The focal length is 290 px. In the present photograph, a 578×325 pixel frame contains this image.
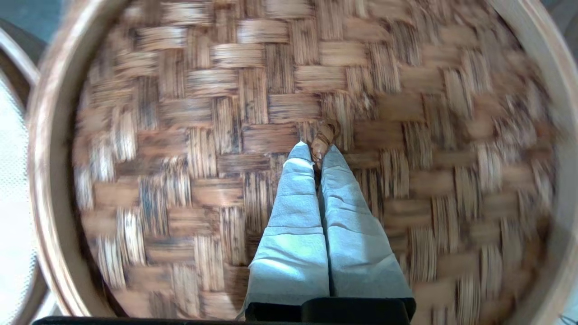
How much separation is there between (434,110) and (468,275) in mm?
90

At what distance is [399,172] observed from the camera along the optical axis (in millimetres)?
154

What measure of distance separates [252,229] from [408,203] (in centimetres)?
8.3

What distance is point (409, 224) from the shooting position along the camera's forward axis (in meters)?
0.153

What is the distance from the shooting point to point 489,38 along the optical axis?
0.525 ft

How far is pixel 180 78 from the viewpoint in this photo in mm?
160

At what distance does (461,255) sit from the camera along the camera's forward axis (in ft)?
0.511

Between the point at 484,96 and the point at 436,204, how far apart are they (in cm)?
6.5

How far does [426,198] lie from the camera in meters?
0.155

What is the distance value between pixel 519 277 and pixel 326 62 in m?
0.155

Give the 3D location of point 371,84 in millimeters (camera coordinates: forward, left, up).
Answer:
(153, -43, 42)

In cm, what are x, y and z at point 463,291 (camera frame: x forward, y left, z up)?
(15.6, -9.4, -6.8)

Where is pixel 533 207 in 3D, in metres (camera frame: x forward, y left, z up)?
(0.158, -0.133, -0.023)

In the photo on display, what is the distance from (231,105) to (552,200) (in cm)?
18.2

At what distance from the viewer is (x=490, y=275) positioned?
15.6 centimetres

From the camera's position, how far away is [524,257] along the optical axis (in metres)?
0.157

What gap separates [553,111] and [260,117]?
15.9cm

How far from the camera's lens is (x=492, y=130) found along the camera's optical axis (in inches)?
6.23
